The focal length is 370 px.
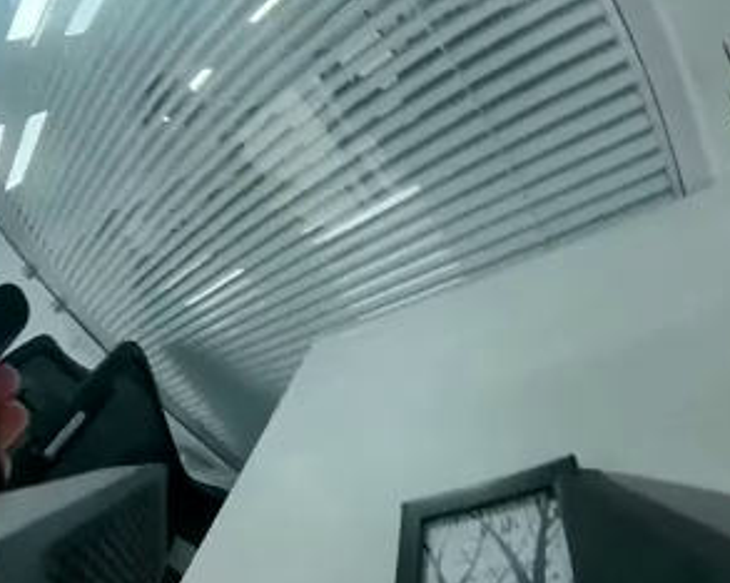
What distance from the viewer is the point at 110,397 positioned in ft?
1.996

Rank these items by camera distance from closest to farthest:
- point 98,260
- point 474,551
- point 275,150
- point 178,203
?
point 474,551
point 275,150
point 178,203
point 98,260

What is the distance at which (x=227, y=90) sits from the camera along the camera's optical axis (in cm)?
39.3

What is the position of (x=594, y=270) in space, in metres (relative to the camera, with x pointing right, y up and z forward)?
(0.205, 0.018, 0.305)

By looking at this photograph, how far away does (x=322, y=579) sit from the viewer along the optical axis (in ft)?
0.734

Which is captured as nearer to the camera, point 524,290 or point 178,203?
point 524,290

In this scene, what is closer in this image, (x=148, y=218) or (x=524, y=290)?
(x=524, y=290)

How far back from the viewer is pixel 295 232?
1.566 ft

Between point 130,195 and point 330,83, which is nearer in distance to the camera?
point 330,83

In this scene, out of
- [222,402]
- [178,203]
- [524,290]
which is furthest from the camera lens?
[222,402]

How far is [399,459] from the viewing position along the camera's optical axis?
278mm

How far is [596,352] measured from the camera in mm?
243

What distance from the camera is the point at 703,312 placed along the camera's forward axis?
204 millimetres

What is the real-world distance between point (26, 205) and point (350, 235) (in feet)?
2.316

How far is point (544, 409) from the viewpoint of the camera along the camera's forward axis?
0.775ft

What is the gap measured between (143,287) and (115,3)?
1.537 ft

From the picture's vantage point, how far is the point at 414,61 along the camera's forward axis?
1.086 ft

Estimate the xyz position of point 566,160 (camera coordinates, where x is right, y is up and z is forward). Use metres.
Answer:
(0.204, 0.132, 0.341)

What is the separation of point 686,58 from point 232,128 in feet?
1.608

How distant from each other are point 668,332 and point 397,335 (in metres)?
0.273

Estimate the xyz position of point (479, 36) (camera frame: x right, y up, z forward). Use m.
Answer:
(0.108, 0.240, 0.304)

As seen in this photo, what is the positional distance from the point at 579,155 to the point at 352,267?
296 mm

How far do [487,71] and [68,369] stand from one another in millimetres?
790
